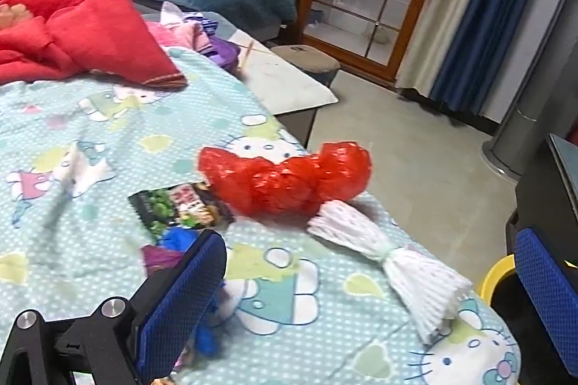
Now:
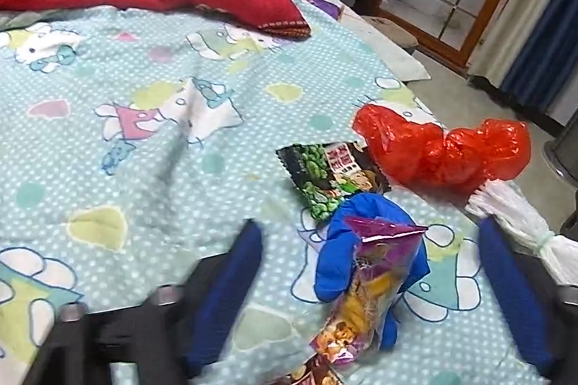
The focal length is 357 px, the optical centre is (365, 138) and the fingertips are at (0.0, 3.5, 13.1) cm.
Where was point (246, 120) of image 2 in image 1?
[119, 173]
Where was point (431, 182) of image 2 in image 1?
[272, 210]
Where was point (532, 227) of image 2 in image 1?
[370, 242]
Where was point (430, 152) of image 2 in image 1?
[258, 184]
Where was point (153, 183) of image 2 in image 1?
[41, 231]
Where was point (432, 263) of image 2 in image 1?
[269, 283]
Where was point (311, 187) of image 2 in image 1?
[158, 225]
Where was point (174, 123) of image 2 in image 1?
[58, 183]
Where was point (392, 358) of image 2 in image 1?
[219, 365]
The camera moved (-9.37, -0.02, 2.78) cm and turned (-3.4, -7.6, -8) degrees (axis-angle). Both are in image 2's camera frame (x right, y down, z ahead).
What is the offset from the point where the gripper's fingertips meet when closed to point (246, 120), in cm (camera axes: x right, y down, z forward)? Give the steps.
Same point in image 1: (119, 173)
Lens distortion: too large to triangulate
Depth ≈ 25.7 cm
Right of the camera ≈ -8.9 cm
Down from the camera ≈ -1.3 cm
Offset = (right, down, depth) − fingertips = (-8.9, -1.3, 25.7) − (0.0, 3.5, 13.1) = (-8.9, -4.8, 12.6) cm
Would the fingertips close on that exact spot? no
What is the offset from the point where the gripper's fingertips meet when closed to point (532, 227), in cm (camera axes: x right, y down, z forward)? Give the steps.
Same point in image 1: (370, 242)
Lens distortion: too large to triangulate
Depth ≈ 23.6 cm
Right of the camera ≈ 12.3 cm
Down from the camera ≈ 6.6 cm
Offset = (right, down, depth) − fingertips = (12.3, 6.6, 23.6) − (0.0, 3.5, 13.1) = (12.3, 3.1, 10.5) cm
Would the fingertips close on that exact spot? no
